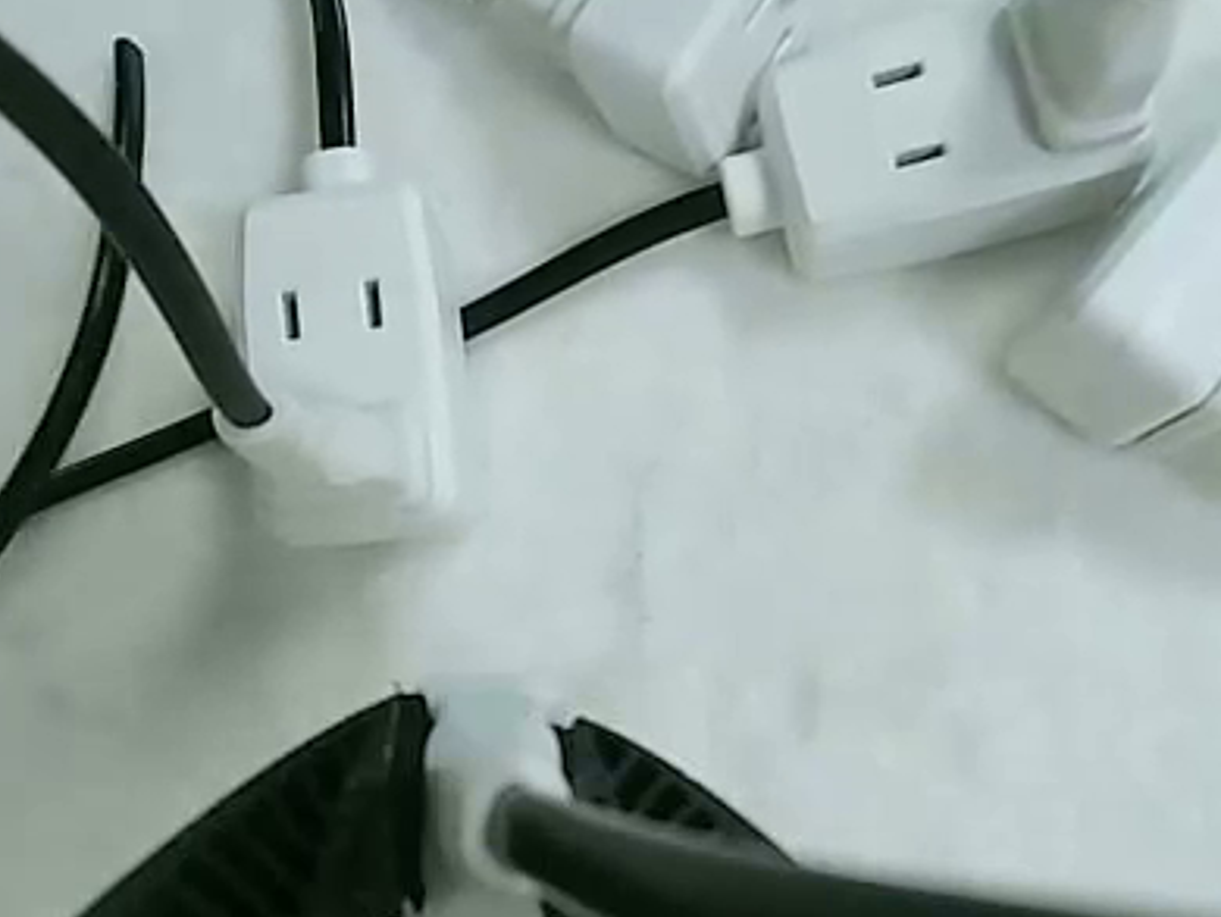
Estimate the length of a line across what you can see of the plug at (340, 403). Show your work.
Real span ≈ 5.7 cm
Edges: (335, 151), (344, 542)
Span in pixels = sqrt((344 - 335)^2 + (542 - 151)^2) = 391 px
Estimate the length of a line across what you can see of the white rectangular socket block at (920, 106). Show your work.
Real span ≈ 3.3 cm
Edges: (898, 23), (961, 253)
Span in pixels = sqrt((961 - 898)^2 + (253 - 23)^2) = 238 px
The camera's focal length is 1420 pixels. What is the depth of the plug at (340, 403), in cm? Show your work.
Distance from the camera = focal length * real span / span in pixels = 1420 * 5.7 / 391 = 20.7 cm
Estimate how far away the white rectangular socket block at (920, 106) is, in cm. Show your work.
Distance from the camera = focal length * real span / span in pixels = 1420 * 3.3 / 238 = 19.7 cm
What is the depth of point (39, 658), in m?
0.225
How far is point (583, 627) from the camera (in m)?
0.211
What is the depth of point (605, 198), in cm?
22.0
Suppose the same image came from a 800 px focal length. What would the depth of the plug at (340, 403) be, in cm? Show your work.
Distance from the camera = focal length * real span / span in pixels = 800 * 5.7 / 391 = 11.7 cm
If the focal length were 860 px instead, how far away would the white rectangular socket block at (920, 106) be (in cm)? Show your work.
Distance from the camera = focal length * real span / span in pixels = 860 * 3.3 / 238 = 11.9 cm
